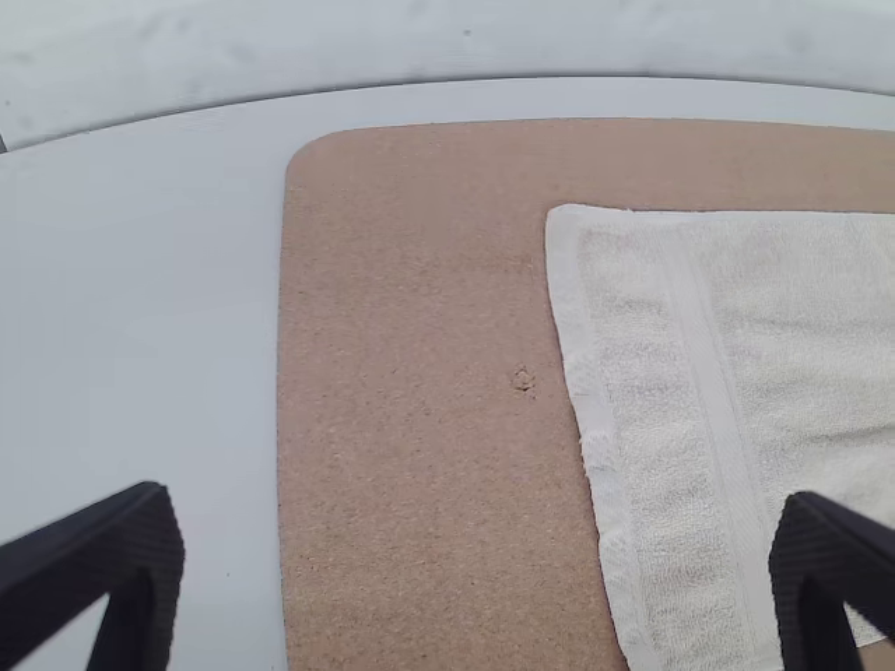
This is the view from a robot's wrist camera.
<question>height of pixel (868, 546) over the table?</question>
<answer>About 258 mm.</answer>
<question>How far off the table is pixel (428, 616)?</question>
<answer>About 0 mm.</answer>
